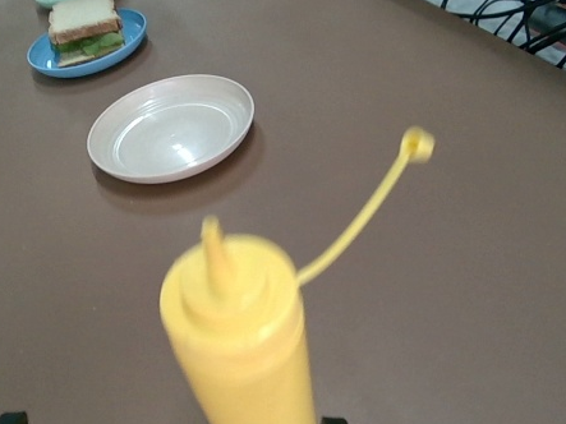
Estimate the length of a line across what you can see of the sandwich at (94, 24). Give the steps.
Actual size ≈ 11.2 cm
Opposite edges: (51, 40), (118, 16)
Apparent size = √((118 − 51)² + (40 − 16)²) = 71 px
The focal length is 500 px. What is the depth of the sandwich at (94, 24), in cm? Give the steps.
Distance from the camera = focal length × actual size ÷ apparent size = 500 × 11.2 ÷ 71 = 78.9 cm
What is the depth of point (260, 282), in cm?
20.0
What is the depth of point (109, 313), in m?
0.43
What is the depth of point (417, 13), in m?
0.67
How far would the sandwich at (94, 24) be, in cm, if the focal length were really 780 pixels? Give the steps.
Distance from the camera = focal length × actual size ÷ apparent size = 780 × 11.2 ÷ 71 = 123.0 cm
